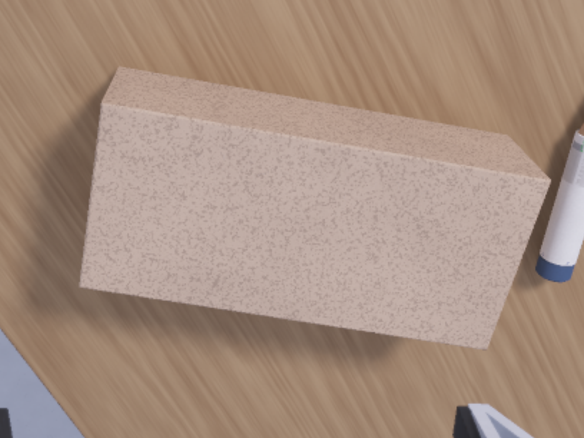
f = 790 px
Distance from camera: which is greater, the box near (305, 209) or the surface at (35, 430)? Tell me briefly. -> The surface at (35, 430) is farther.
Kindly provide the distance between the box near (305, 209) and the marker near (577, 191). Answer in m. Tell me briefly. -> Estimated: 0.127m.
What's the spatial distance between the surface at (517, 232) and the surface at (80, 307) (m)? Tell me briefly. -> Estimated: 0.202m.
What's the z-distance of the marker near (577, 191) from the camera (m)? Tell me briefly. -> Around 0.349m.
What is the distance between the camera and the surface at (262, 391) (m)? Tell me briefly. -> 0.403m or so.
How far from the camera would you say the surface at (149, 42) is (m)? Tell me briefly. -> The surface at (149, 42) sits about 0.321m away.
